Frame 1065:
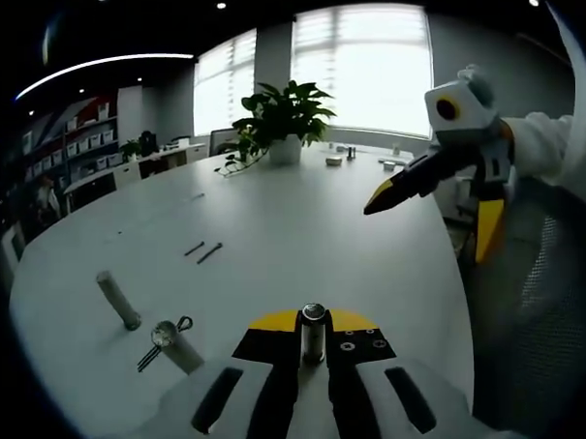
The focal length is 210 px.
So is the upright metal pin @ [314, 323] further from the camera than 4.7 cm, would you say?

Yes

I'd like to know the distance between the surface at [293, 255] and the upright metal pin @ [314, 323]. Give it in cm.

Approx. 16.0 cm

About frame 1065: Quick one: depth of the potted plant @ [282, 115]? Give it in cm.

Approx. 71.8 cm

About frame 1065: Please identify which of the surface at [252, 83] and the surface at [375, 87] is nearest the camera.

The surface at [375, 87]

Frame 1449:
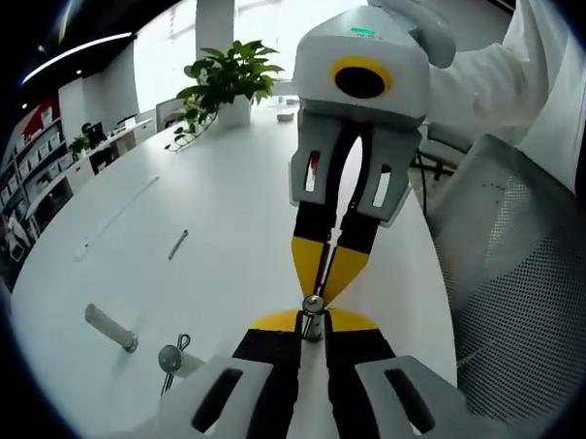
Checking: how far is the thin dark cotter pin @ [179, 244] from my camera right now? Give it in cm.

Approx. 24.7 cm

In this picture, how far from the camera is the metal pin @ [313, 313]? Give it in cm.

Approx. 12.1 cm

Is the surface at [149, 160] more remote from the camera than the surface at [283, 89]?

No

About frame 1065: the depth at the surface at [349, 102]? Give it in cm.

Approx. 208.8 cm

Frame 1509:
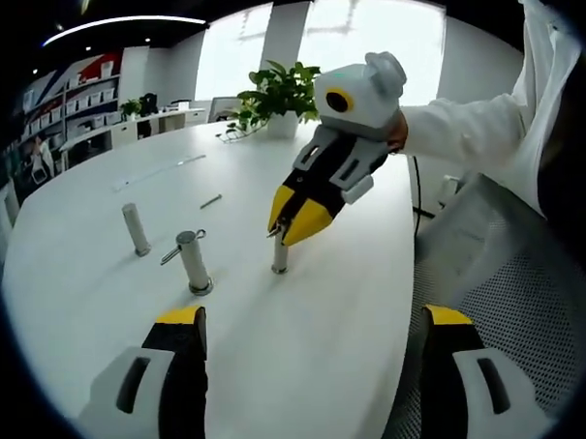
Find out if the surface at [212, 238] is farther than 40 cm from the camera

No

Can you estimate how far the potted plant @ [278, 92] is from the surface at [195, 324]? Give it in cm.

Approx. 86.2 cm

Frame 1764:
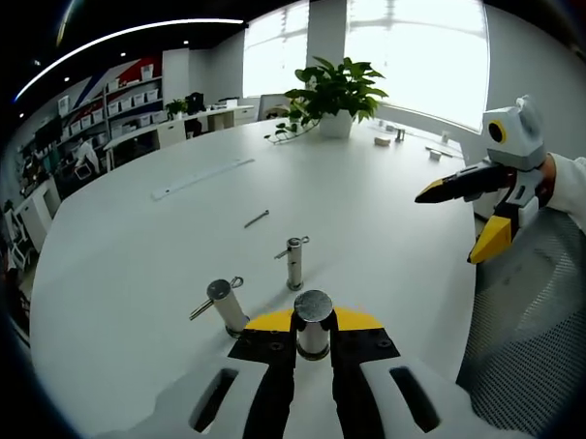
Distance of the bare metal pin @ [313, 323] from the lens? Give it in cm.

Approx. 9.2 cm

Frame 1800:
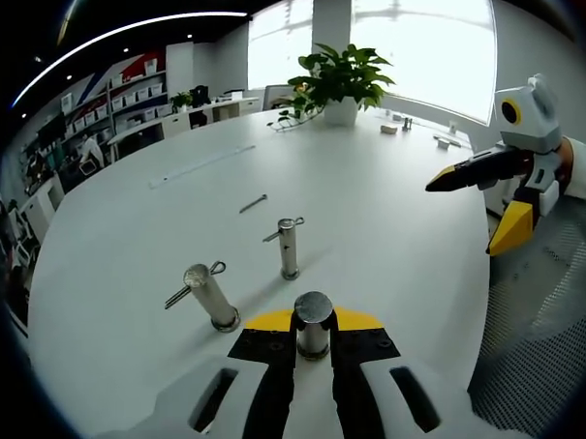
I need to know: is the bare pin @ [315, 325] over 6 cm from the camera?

Yes

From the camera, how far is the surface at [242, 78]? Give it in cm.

Approx. 362.3 cm

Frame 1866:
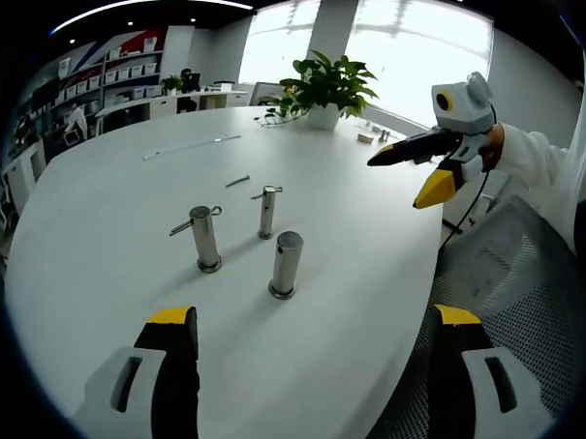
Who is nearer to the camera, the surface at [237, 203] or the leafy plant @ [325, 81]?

The surface at [237, 203]

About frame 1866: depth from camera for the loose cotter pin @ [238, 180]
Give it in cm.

Approx. 34.0 cm

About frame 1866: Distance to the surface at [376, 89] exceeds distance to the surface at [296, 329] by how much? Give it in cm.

Approx. 182.3 cm

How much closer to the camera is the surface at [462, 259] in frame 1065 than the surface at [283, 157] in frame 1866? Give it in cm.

23.5 cm

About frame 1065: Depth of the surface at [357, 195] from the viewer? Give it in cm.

Approx. 47.4 cm

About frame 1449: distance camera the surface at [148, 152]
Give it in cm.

Approx. 64.3 cm

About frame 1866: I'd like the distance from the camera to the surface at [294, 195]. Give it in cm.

Approx. 33.1 cm

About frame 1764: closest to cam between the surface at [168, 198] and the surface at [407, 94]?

The surface at [168, 198]

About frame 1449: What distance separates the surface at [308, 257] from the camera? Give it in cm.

Approx. 12.5 cm

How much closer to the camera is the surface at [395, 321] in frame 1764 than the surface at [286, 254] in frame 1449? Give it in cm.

5.9 cm

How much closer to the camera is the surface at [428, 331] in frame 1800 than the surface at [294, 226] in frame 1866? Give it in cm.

13.8 cm

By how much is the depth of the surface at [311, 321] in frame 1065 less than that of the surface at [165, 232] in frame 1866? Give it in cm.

11.2 cm

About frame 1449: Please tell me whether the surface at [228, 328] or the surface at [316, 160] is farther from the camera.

The surface at [228, 328]

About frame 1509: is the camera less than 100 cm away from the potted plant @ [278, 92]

Yes

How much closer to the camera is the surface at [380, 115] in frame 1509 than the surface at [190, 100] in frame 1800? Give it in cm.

240.4 cm

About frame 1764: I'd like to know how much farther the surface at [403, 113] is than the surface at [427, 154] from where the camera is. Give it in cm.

Approx. 116.8 cm

